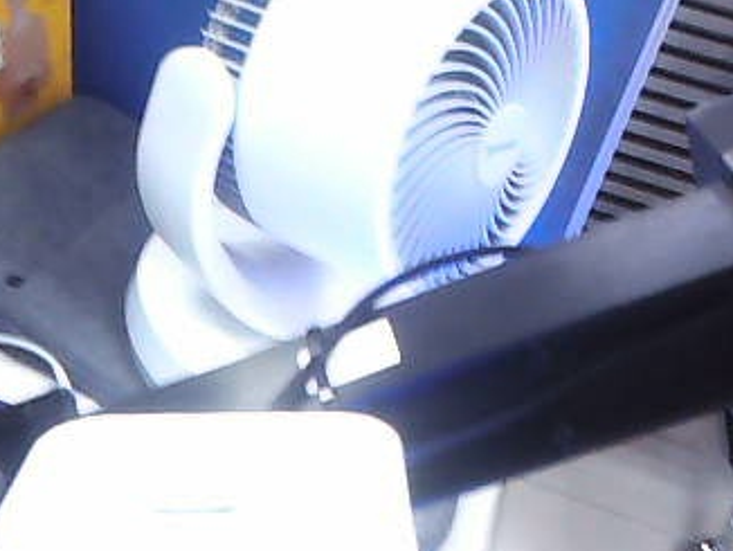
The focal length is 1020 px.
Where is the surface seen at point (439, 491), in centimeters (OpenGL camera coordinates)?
(1.9, -5.7, -27.4)

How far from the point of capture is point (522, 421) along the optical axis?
27.3 cm

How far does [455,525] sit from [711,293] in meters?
0.45

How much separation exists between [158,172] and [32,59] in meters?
0.30

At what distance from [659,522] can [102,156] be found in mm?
1389

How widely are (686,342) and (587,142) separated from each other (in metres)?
0.53

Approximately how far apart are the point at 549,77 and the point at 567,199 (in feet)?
0.83

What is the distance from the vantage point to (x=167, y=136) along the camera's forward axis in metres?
0.54

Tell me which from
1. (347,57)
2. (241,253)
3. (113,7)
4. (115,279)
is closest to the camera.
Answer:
(347,57)

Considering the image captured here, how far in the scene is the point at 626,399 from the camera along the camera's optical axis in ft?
0.90

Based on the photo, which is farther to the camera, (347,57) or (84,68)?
(84,68)

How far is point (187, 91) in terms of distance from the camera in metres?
0.52

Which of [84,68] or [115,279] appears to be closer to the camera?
[115,279]

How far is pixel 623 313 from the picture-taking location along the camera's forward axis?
0.883ft

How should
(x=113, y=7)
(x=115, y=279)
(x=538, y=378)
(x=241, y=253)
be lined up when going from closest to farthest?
1. (x=538, y=378)
2. (x=241, y=253)
3. (x=115, y=279)
4. (x=113, y=7)

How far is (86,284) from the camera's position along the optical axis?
663 millimetres

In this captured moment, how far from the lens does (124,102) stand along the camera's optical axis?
2.853ft

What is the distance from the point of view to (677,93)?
218.1cm

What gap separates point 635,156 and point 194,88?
6.208 feet

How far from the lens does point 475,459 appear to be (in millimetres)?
273

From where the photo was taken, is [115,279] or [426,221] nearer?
[426,221]

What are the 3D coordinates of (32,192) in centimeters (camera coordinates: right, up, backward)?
(-23.7, 5.9, -71.6)

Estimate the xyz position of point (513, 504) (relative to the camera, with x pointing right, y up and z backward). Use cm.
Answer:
(25.5, -39.9, -180.1)
